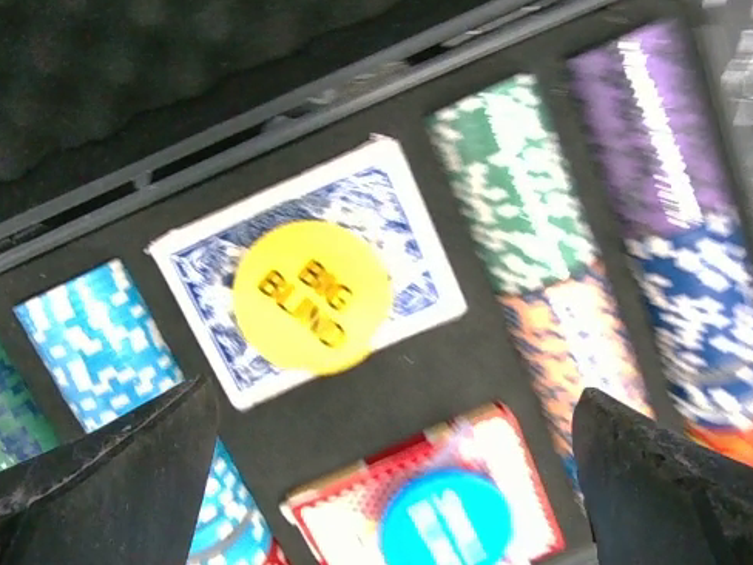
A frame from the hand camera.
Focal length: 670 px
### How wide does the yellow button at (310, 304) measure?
5 centimetres

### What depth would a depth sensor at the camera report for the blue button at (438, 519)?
24 centimetres

